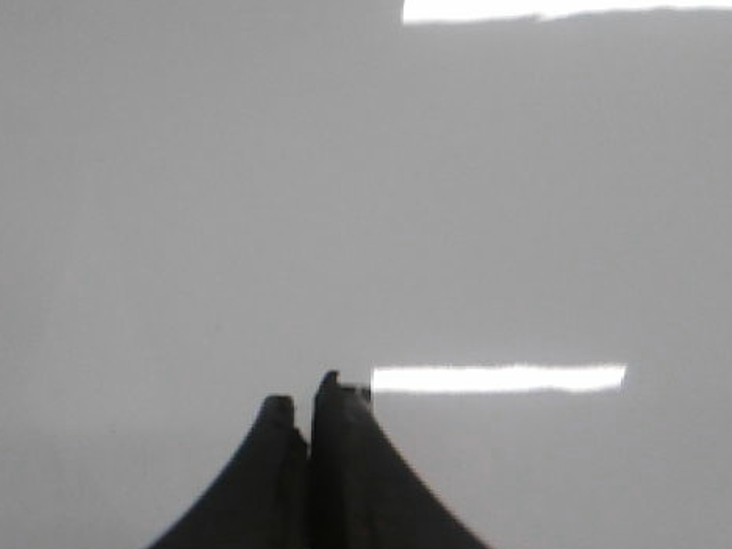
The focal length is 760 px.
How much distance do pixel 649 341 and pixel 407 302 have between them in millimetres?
131

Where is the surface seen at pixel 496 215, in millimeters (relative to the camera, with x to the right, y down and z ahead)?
(72, -33, 432)

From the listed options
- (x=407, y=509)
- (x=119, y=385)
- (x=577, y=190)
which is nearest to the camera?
(x=407, y=509)

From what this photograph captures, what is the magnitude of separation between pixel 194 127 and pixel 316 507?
354 millimetres

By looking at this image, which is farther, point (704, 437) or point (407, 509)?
point (704, 437)

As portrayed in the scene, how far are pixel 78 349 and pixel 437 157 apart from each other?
0.224 m

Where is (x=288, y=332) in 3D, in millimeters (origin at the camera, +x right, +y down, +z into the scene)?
(-42, 32, 415)

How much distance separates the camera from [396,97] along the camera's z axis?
44.0cm

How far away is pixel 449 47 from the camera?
1.465ft

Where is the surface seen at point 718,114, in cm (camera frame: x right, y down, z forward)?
(19.7, -8.9, 44.7)

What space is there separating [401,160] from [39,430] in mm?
245

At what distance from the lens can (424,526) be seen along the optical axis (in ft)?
0.273

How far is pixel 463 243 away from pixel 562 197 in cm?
6.1

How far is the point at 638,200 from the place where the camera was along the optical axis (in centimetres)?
43.7

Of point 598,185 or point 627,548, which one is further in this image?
point 598,185

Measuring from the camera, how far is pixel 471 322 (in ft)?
1.383

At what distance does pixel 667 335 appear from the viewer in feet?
1.398

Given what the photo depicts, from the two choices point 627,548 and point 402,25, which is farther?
point 402,25

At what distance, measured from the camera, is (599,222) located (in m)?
0.434

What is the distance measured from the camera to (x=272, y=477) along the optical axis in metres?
0.093

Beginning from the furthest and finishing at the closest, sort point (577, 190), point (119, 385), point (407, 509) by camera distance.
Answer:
point (577, 190) > point (119, 385) > point (407, 509)

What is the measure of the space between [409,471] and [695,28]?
0.434m

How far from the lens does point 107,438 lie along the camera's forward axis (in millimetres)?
400
